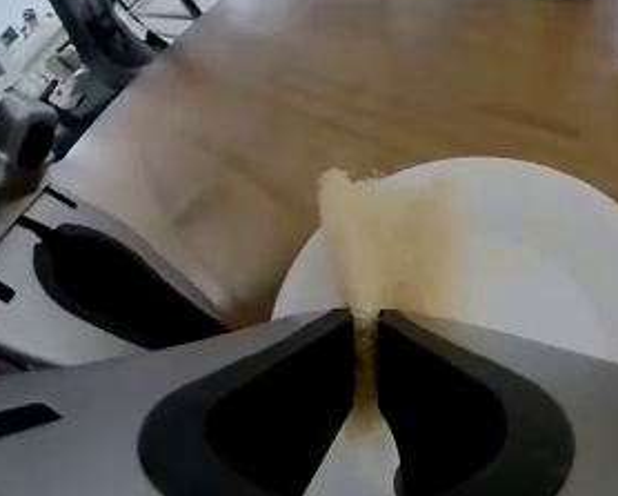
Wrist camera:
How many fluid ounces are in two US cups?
16 fluid ounces

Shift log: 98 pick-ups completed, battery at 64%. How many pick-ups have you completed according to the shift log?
98 pick-ups

For point (192, 141) and the white plate @ (525, 272), which is farther from the camera?
Point (192, 141).

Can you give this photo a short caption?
Gripper holding a beige piece over a white plate

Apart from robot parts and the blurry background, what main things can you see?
A white plate, a beige spongy-looking piece and a wooden table

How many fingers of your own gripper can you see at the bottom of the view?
You can see two fingers of your gripper.

